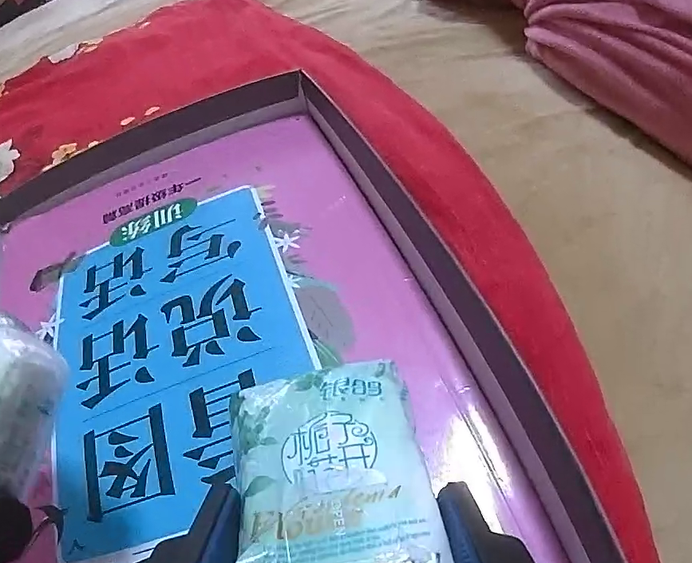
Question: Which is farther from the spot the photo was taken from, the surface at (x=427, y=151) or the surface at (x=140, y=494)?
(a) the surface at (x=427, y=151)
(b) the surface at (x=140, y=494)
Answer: a

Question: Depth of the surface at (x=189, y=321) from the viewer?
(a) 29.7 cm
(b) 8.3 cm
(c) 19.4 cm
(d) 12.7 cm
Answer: c

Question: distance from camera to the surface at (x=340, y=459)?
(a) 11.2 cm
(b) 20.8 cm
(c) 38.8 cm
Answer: a

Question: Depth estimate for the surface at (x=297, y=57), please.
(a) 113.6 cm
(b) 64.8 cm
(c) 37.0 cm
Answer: c

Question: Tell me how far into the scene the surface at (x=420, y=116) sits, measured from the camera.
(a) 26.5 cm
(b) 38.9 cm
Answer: a

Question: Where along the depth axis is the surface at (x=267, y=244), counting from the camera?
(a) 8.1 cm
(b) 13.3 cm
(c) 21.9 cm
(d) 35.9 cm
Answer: c

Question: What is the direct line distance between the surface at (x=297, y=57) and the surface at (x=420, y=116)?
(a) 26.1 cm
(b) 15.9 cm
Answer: b

